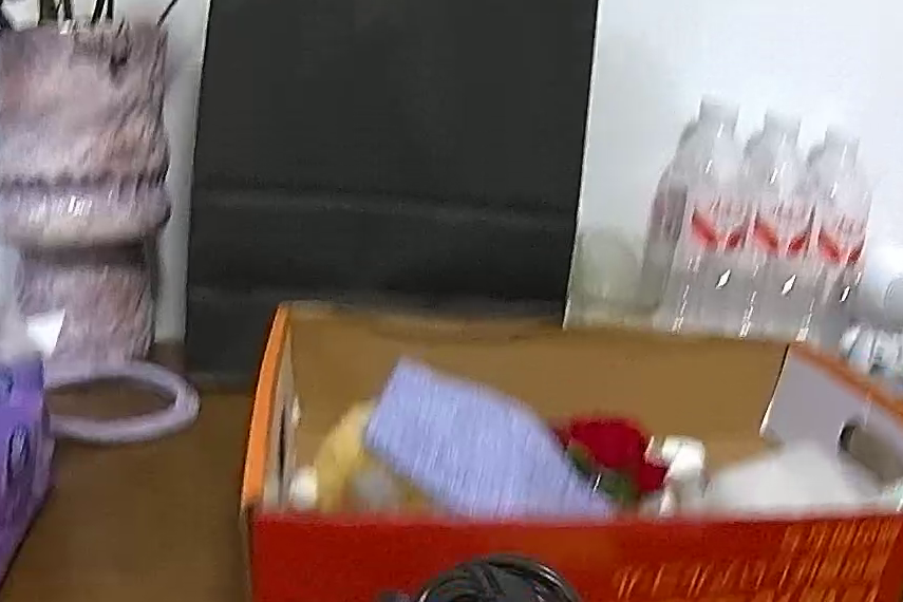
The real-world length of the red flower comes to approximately 4.7 cm.
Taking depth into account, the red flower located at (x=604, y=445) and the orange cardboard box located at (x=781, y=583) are 10.6 cm apart.
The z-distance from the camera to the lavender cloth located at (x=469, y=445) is 30.1 cm.
